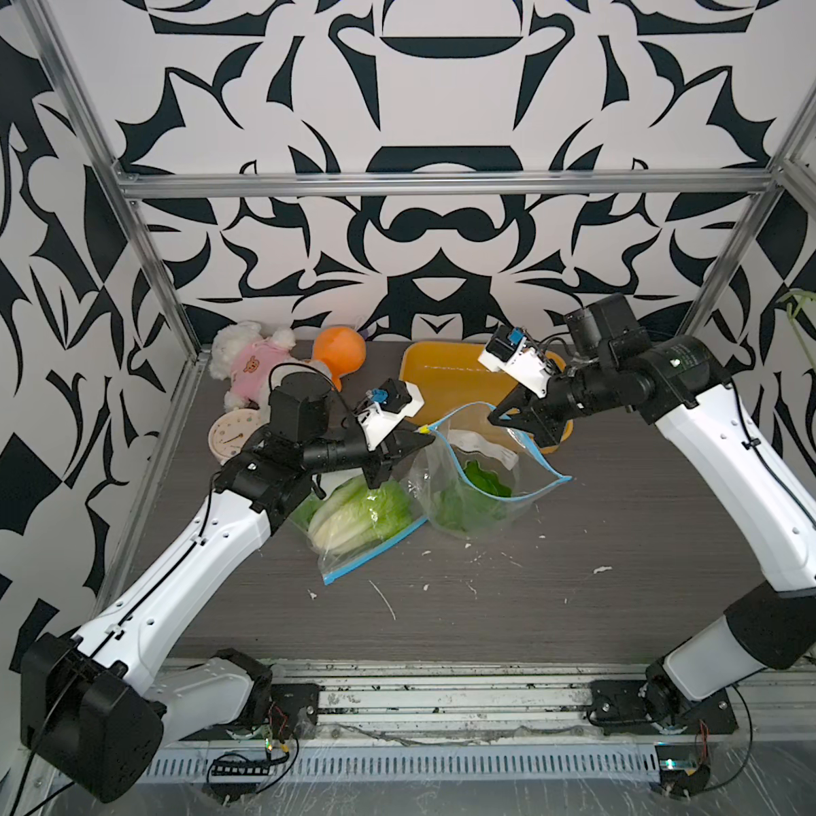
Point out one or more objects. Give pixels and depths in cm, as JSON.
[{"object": "orange plush toy", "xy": [341, 349], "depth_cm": 112.2}, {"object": "white plush toy pink shirt", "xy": [245, 356], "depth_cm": 108.6}]
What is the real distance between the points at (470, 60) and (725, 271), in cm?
69.3
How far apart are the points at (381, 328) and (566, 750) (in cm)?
89.2
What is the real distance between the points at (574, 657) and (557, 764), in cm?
14.8
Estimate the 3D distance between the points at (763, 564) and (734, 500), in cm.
6.0
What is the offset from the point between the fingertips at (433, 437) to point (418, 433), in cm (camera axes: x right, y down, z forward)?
-2.0, -0.7, -2.7
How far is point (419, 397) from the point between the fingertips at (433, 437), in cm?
10.7
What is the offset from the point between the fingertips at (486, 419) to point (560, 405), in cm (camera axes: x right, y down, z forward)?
7.4, -2.0, -9.7
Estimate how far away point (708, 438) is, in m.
0.47
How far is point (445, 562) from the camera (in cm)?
90.4
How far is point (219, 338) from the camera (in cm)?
112.4
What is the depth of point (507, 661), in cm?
80.3
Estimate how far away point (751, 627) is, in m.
0.47
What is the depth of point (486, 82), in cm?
83.6
